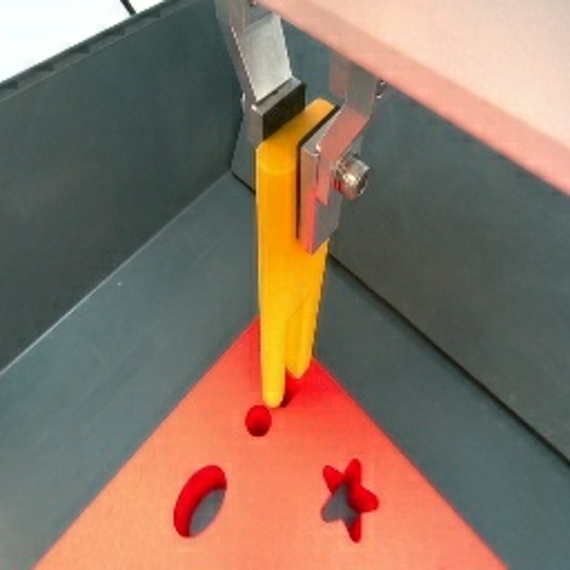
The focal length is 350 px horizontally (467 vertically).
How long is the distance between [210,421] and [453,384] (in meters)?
0.216

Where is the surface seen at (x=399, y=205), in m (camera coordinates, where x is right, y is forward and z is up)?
(0.115, 0.330, 0.056)

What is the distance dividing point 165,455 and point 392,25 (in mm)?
227

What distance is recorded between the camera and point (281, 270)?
0.158 metres

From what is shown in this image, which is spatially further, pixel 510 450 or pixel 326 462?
pixel 510 450

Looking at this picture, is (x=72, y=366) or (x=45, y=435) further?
(x=72, y=366)

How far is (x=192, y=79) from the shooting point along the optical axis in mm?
362

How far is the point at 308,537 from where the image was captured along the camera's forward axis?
21.1 centimetres

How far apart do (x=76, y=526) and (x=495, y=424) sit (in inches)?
12.65

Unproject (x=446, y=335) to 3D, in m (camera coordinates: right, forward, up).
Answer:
(0.153, 0.315, -0.034)

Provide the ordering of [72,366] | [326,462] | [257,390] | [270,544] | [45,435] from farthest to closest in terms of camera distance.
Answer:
1. [72,366]
2. [45,435]
3. [257,390]
4. [326,462]
5. [270,544]

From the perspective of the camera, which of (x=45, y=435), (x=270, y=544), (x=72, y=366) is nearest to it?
(x=270, y=544)

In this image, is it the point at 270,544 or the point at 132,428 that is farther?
the point at 132,428

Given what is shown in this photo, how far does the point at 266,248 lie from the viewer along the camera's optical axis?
0.149 meters

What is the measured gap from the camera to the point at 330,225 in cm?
14.7

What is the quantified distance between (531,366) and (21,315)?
441 millimetres

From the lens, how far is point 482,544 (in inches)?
8.27

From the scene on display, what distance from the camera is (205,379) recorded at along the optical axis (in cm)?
25.7

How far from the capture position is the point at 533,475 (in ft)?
0.904

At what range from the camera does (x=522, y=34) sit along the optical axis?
6.0 cm

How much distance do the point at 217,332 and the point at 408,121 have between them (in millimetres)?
233

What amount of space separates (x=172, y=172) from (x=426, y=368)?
11.77 inches

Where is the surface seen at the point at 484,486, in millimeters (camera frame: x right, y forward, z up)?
(162, 271, -119)
